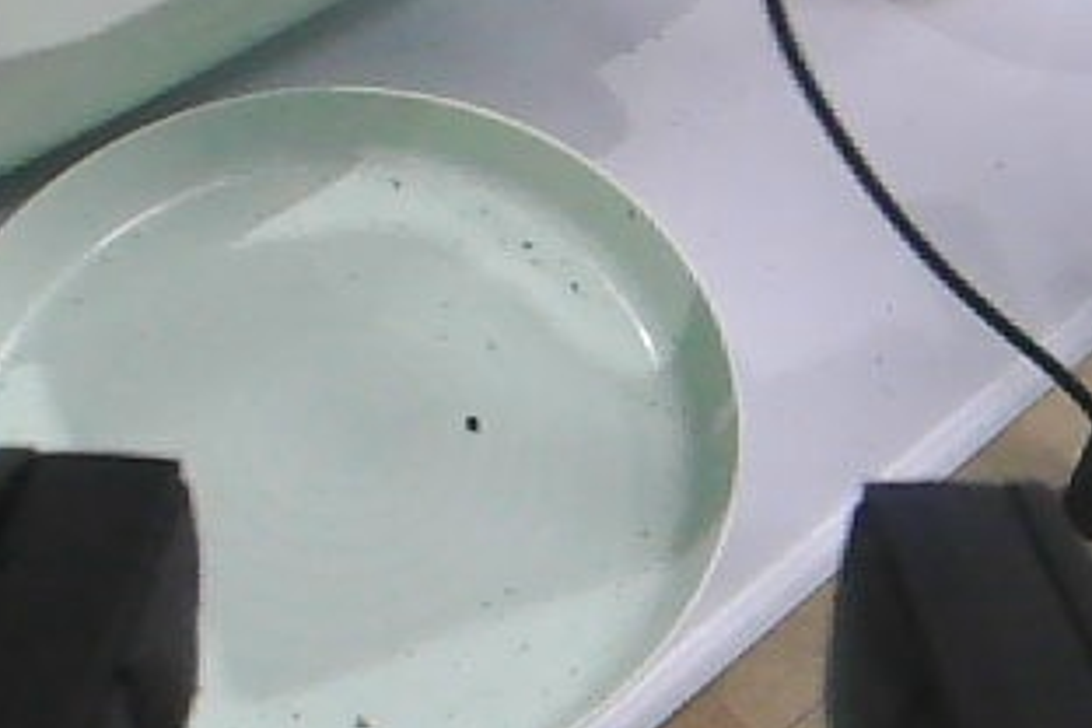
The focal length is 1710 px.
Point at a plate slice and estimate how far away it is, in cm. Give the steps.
Location: (435, 379)
Edge pixels: (96, 154), (600, 704)
Apparent size = sqrt((600 - 96)^2 + (704 - 154)^2) = 746 px
Physical size ≈ 17.9 cm
Distance from the camera = focal length * physical size / apparent size = 1710 * 17.9 / 746 = 41.0 cm
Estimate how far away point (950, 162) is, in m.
0.473
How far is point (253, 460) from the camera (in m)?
0.394
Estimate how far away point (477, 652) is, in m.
0.371
